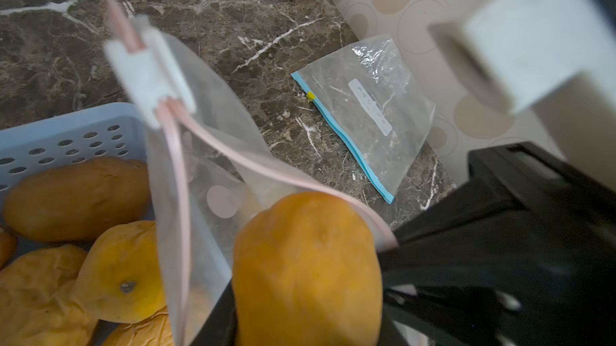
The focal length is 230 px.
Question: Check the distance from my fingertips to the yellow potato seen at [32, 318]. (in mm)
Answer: 175 millimeters

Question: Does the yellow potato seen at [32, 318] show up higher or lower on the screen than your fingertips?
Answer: Lower

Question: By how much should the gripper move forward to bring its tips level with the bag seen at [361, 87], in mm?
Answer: 413 millimeters

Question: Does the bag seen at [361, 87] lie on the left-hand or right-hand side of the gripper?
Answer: Right

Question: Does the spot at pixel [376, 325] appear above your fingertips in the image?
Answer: No

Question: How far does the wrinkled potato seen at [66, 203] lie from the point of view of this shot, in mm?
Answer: 161 millimeters

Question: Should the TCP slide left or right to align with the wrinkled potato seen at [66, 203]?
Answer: Left

